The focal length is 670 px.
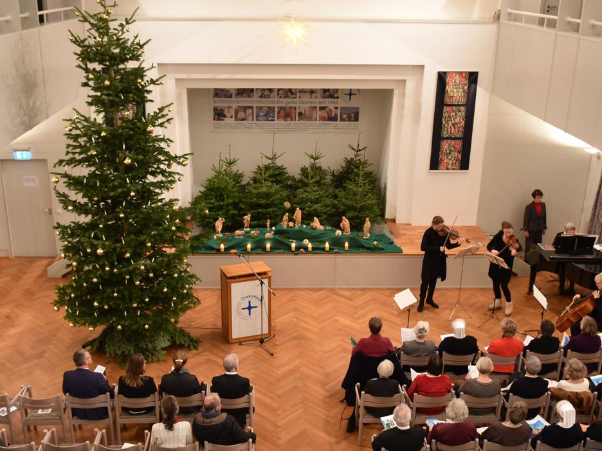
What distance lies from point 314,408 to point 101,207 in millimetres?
3771

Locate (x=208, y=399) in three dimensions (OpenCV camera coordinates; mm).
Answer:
(-874, 1653, 6279)

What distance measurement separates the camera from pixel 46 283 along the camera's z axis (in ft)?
38.5

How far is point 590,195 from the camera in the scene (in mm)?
13317

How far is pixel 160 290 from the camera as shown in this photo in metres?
8.75

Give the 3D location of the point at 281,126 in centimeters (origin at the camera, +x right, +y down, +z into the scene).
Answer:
(-42, -211, 1434)

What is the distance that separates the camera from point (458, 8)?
12.5 metres

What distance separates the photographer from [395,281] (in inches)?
470

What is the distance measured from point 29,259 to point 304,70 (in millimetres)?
6368

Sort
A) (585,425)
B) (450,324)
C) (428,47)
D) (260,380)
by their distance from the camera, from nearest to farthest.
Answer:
(585,425) → (260,380) → (450,324) → (428,47)

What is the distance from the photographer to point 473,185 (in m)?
13.4

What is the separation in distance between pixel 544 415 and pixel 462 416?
1.56 metres

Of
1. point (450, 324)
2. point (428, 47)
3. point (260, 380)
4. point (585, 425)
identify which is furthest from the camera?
point (428, 47)

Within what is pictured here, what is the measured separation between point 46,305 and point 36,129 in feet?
11.0

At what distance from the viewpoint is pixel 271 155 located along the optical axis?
14467 mm

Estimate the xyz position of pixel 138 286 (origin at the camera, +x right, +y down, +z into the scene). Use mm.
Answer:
(-2137, 809, 8728)

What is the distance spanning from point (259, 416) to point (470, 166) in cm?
734

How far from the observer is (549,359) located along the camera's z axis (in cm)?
798

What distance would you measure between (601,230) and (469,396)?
6.66m

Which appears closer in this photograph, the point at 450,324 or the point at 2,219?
the point at 450,324

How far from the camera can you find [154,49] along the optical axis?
12320mm

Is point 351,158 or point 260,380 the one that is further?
point 351,158

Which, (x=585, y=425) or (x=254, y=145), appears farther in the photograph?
(x=254, y=145)
